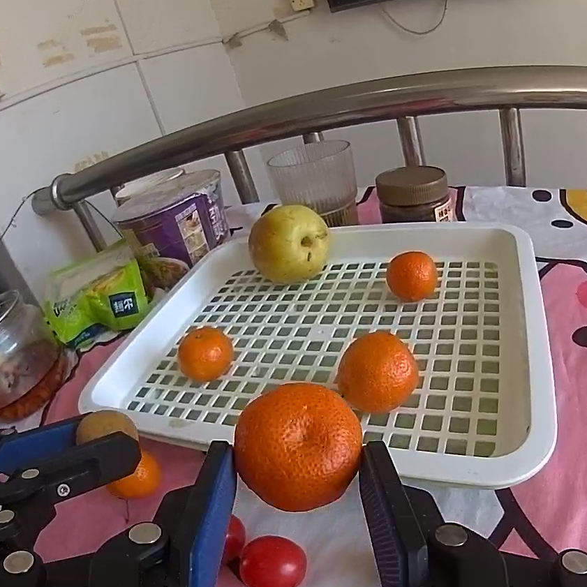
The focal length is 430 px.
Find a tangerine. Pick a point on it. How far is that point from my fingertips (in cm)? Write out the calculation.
Where the fingertips would meet: at (295, 461), depth: about 12.9 cm
Tangerine: at (414, 275), depth: about 29.9 cm
Ahead = object depth - fingertip depth = 29.9 - 12.9 = 17.0 cm
Right of the fingertips: about 8.7 cm
Down from the fingertips: about -8.5 cm
Total distance = sqrt(ahead^2 + right^2 + down^2) = sqrt(17.0^2 + 8.7^2 + (-8.5)^2) = 20.9 cm
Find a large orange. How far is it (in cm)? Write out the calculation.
Location: (297, 438)
Edge pixels: (298, 383), (298, 511)
Size in the image = 511 - 383 = 128 px
True size: about 3.6 cm
Depth = focal length * true size / size in the image = 430 * 3.6 / 128 = 12.1 cm
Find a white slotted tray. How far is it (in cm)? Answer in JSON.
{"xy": [479, 417], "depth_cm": 22.0}
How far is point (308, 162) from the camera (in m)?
0.37
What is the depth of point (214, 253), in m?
0.44
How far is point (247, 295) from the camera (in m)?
0.40
